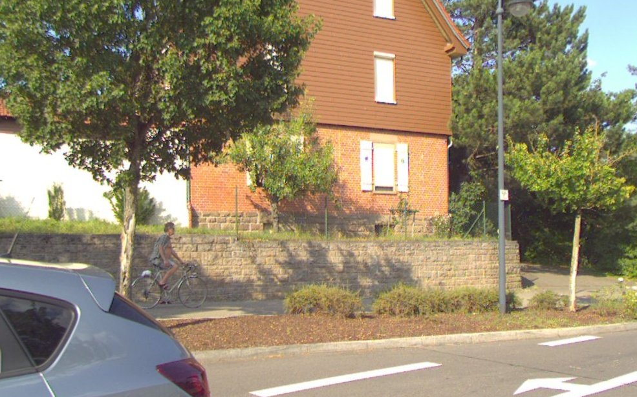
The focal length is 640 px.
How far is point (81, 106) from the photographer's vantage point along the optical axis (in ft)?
27.6

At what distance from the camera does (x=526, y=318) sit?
1236 cm

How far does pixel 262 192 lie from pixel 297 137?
118 inches

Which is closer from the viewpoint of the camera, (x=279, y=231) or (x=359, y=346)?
(x=359, y=346)

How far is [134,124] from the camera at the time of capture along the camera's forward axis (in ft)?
31.9

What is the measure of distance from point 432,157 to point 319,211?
5.21m

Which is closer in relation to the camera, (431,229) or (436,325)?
(436,325)

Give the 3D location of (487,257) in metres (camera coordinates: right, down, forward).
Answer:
(5.42, 1.87, 21.15)

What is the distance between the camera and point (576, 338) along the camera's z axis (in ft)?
36.9

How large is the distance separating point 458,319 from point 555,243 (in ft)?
79.6

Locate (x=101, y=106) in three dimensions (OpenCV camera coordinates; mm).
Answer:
(-3333, -1349, 9718)

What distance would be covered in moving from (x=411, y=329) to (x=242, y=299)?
22.1ft

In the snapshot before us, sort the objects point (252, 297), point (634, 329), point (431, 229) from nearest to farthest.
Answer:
point (634, 329) < point (252, 297) < point (431, 229)

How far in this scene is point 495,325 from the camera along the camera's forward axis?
1142 centimetres

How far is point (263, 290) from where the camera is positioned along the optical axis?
17.1m

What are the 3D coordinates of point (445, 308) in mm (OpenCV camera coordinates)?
(2617, 2205, 13456)

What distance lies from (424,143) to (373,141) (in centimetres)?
219

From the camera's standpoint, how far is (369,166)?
22.7 metres

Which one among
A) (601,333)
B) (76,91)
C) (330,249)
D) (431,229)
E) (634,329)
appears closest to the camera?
(76,91)

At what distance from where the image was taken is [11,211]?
17452mm

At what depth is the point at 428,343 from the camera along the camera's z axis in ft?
33.2

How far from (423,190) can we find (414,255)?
4.65m

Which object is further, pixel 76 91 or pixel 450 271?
pixel 450 271
